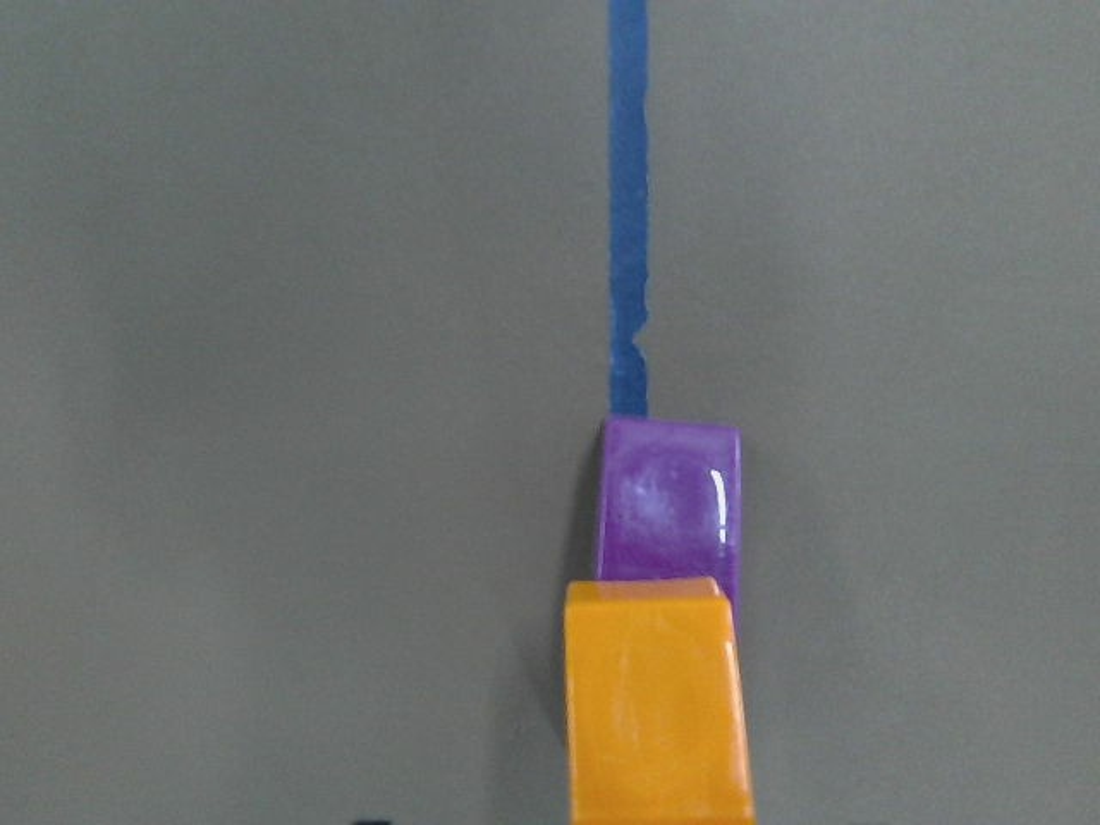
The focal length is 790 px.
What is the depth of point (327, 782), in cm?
21.2
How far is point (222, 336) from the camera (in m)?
0.208
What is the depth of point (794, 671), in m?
0.204
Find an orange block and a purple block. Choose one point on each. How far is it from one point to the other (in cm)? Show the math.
Orange block: pixel (659, 748), depth ≈ 14.3 cm
Purple block: pixel (671, 485), depth ≈ 18.2 cm
Difference in the image plane ≈ 4.4 cm
Depth difference = 18.2 - 14.3 = 3.9 cm
Distance = sqrt(difference in the image plane^2 + depth difference^2) = sqrt(4.4^2 + 3.9^2) = 5.9 cm
